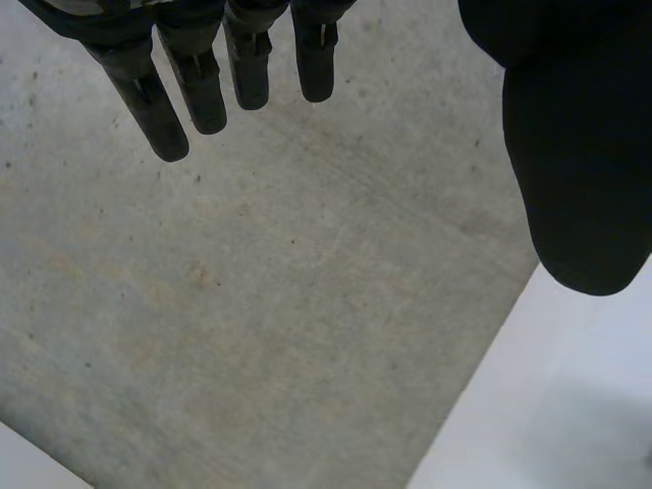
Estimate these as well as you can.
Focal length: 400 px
Measured in 3D, the distance from the spot at pixel (608, 406) to the grey wall @ (286, 307) is 39 centimetres.
The camera sees the spot at pixel (295, 341) at a depth of 57 centimetres.
The spot at pixel (241, 351) lies at roughly 57 centimetres from the camera.
Measured from the camera, the grey wall @ (286, 307) is 57 centimetres away.
The spot at pixel (534, 427) is at a depth of 37 centimetres.
